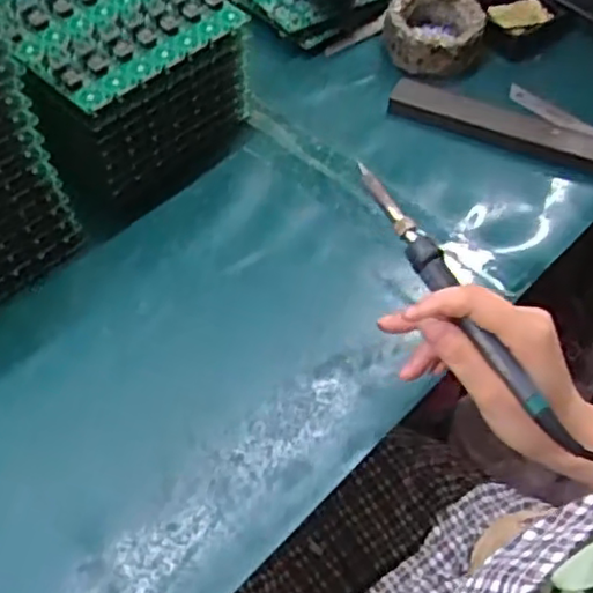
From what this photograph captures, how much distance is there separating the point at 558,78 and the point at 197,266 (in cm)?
39.2

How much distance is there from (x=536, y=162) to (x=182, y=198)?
28.7 centimetres

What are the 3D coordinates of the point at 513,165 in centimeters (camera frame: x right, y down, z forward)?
(17.7, -10.6, 62.1)

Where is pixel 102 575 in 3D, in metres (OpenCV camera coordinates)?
(-0.108, 0.155, 0.434)

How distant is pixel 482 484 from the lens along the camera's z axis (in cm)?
59.3

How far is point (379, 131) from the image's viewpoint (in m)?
0.642

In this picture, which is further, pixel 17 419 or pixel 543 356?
pixel 17 419

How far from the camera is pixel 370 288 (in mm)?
550

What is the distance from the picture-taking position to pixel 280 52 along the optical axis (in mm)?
692

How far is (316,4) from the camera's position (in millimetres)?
687

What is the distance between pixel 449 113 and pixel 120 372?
34.8 cm

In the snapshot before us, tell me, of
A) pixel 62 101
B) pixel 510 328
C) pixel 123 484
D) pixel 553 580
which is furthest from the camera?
pixel 62 101

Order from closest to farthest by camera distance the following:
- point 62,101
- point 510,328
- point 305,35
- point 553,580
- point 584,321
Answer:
point 553,580
point 510,328
point 62,101
point 305,35
point 584,321

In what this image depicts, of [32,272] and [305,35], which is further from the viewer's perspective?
[305,35]

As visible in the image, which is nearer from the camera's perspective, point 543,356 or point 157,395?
point 543,356

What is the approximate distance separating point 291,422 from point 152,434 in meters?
0.087

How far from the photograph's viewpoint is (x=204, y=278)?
21.43 inches

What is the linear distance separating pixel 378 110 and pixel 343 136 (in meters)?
0.043

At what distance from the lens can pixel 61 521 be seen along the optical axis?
0.448 m

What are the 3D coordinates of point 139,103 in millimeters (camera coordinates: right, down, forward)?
(-111, -136, 552)

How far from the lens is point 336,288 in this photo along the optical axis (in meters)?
0.548

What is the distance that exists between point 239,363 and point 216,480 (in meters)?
0.080

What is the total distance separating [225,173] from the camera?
0.614m
